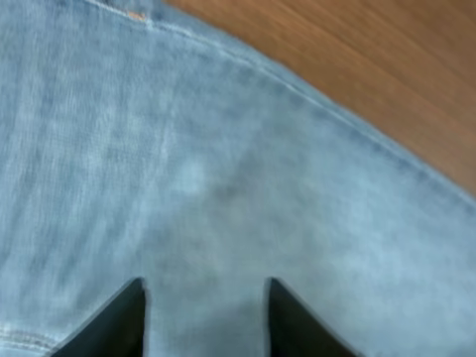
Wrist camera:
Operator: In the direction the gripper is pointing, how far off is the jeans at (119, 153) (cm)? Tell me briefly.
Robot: 11.4 centimeters or so.
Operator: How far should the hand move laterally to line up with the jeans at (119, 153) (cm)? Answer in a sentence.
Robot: I'd say 5.4 centimeters to the left.
